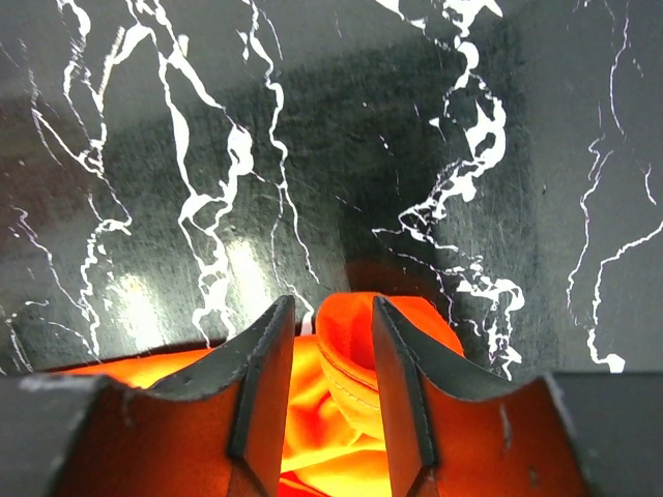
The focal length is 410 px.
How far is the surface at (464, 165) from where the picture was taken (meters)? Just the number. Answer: 0.172
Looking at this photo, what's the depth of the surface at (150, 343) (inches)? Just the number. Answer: 8.4
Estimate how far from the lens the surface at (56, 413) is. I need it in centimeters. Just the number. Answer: 3.2
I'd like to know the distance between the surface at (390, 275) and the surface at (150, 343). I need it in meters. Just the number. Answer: 0.131
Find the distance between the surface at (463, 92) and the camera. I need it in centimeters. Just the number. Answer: 16.5
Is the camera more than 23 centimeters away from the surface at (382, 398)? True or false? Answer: false
